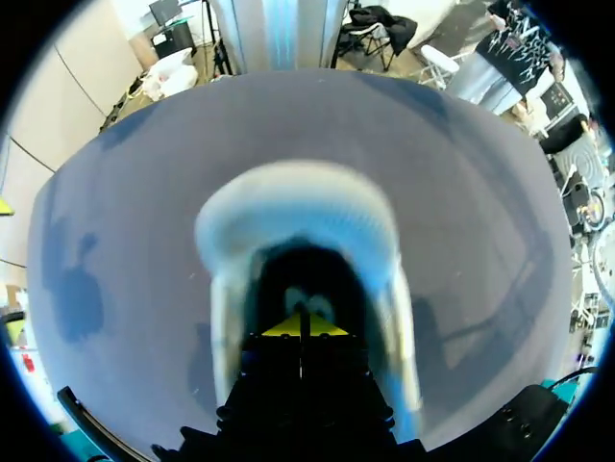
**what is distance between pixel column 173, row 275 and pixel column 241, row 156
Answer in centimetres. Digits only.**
12.2

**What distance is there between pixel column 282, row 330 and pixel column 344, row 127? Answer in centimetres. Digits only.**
18.6

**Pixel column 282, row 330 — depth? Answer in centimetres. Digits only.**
8.2

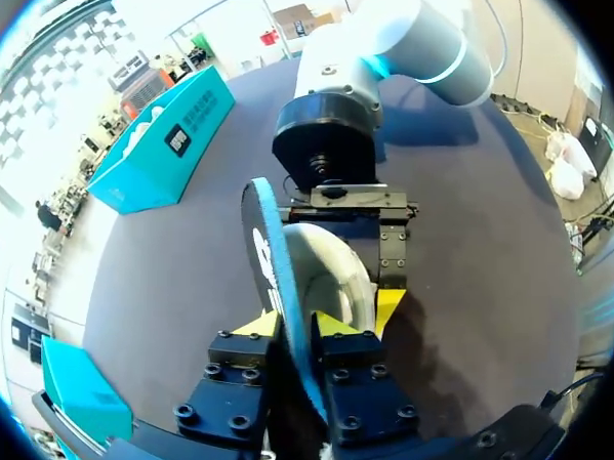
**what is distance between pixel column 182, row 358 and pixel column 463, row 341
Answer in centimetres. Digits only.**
31.4

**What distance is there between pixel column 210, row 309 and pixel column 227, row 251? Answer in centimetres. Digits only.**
7.8

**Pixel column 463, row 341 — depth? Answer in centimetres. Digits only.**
14.1

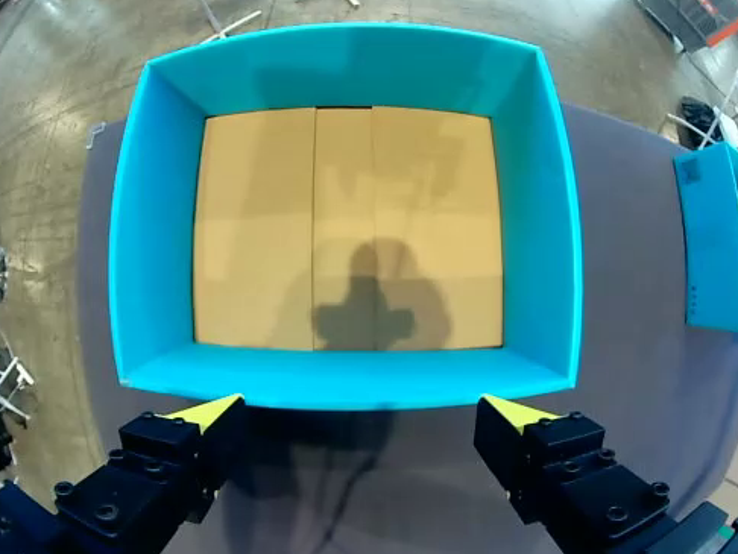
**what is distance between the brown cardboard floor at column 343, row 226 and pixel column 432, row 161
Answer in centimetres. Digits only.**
12.4

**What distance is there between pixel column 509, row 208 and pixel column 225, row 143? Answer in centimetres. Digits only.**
33.6

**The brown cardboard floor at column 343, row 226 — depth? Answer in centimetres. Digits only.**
33.8

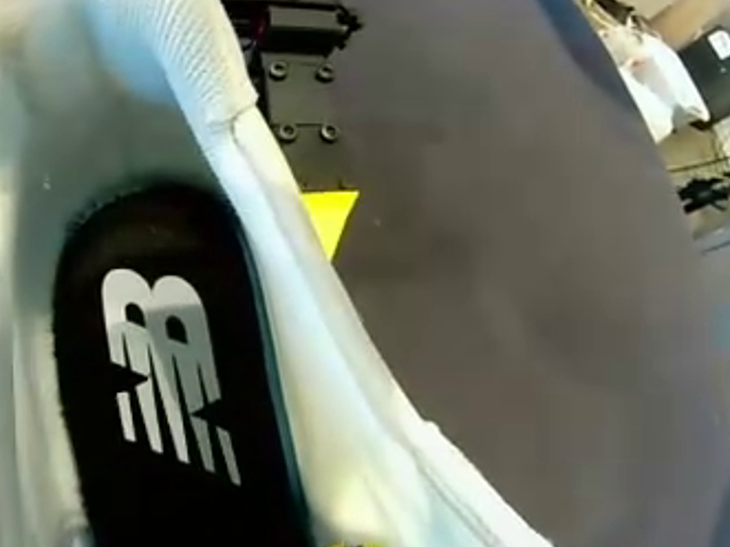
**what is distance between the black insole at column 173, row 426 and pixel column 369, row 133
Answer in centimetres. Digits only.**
14.6

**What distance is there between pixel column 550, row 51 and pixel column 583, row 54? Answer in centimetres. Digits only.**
4.4

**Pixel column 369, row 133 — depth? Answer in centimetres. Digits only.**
20.0

